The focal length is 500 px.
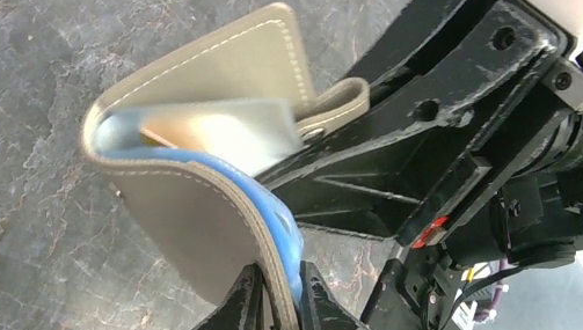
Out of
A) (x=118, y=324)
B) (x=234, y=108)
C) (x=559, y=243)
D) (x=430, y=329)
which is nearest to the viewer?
(x=234, y=108)

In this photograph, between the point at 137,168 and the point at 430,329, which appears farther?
the point at 430,329

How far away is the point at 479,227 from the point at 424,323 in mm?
101

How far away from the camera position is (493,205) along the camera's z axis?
444mm

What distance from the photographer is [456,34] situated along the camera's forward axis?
18.4 centimetres

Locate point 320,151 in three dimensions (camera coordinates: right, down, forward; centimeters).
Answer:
(1.0, -0.5, 17.7)

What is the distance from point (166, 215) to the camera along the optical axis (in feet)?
0.434

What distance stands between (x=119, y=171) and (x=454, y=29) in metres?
0.126

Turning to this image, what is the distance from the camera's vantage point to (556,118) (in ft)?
0.591

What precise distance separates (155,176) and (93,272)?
0.559 ft

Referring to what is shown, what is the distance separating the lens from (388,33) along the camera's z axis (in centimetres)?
19.2

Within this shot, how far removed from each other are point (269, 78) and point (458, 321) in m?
0.419

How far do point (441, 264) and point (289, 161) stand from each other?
0.343 m

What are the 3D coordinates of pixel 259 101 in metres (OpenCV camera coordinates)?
(-0.010, -0.019, 0.152)

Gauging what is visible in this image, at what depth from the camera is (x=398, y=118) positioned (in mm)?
176

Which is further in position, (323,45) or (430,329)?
(323,45)

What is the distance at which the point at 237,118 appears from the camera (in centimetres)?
15.1

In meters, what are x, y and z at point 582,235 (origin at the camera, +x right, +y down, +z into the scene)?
(0.225, 0.055, 0.384)

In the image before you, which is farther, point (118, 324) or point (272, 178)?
point (118, 324)

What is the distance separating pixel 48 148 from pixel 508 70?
0.760ft

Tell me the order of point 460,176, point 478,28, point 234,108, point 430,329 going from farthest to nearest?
point 430,329 → point 460,176 → point 478,28 → point 234,108

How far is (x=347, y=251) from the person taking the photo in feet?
1.351

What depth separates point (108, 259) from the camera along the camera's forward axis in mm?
276
